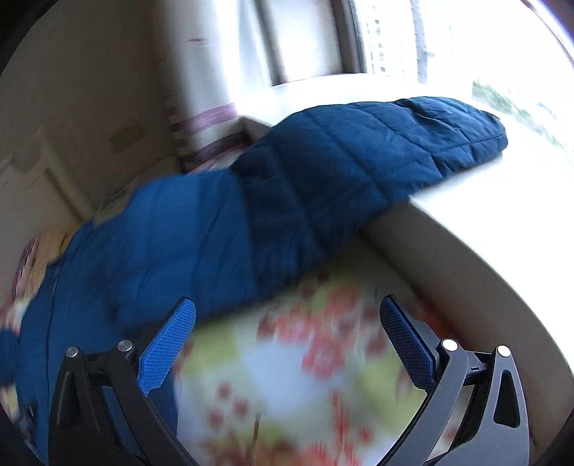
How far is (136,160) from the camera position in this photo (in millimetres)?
822

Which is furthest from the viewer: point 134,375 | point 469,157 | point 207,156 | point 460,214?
point 207,156

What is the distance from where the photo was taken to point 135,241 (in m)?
0.165

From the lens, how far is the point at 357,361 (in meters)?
0.128

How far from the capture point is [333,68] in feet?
1.789

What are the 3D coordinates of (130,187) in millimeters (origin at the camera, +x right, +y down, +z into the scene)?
(-712, -223, 792)

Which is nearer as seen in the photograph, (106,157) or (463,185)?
(463,185)

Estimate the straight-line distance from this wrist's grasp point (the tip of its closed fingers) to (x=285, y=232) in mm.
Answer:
50

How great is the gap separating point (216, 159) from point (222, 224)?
0.759ft

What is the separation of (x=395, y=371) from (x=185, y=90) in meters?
0.414

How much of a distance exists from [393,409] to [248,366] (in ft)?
0.351

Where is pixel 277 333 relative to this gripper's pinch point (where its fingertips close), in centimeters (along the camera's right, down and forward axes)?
(-1.0, 3.6, 2.6)

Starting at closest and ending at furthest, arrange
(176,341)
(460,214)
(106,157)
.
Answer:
(176,341)
(460,214)
(106,157)

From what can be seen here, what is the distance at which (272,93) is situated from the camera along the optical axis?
1.401ft

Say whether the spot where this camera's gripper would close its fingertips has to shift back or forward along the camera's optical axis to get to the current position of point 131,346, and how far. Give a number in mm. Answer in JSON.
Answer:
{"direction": "back", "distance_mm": 69}

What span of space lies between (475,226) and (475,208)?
19 mm

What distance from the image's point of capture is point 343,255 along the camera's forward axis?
0.191 metres

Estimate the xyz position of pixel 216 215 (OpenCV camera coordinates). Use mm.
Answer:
(-61, -19, 183)

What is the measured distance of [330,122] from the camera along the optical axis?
0.164 meters

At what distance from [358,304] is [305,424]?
0.321 feet

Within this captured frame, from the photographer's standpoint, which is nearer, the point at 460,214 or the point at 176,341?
the point at 176,341

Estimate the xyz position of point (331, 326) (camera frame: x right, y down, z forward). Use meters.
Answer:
(0.031, 0.065, 0.151)

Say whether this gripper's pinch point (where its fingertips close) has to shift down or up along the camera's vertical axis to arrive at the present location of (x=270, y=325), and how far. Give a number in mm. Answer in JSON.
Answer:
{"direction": "down", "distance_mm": 31}

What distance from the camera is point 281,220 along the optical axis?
16.3 cm

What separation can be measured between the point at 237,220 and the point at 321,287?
8.7cm

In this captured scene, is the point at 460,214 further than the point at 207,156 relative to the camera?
No

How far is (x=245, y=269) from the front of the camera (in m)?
0.158
